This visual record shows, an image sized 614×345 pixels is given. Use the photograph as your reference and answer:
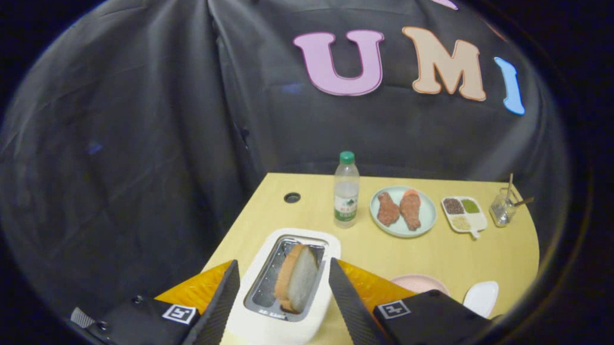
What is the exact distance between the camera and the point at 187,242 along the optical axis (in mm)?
584

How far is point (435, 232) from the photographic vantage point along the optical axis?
1.444 feet

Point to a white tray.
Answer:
[481, 297]

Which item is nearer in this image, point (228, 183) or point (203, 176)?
point (203, 176)

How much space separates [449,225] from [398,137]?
435 millimetres

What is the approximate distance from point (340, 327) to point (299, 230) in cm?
24.6

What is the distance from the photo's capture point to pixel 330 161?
2.806 ft

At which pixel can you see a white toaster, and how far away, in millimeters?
(286, 320), 161 millimeters

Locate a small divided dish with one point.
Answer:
[464,214]

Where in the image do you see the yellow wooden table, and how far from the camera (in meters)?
(436, 255), 0.371 meters

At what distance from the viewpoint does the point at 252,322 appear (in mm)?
156

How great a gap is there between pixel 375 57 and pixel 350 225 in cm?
67.3

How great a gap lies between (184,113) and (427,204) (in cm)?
90.0

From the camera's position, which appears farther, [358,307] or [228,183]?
[228,183]

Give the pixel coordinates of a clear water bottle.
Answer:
(346, 191)

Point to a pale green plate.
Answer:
[404, 211]

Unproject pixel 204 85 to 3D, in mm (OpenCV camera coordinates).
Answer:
(-381, -400, 615)

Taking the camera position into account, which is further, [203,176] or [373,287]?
[203,176]

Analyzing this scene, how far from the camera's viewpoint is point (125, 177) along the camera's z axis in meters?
0.389

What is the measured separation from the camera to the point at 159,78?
1.427 ft

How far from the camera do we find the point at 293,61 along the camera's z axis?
0.647 metres

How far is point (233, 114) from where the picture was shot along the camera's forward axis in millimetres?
760

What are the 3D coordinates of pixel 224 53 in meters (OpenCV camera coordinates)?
(-0.327, -0.593, 0.625)
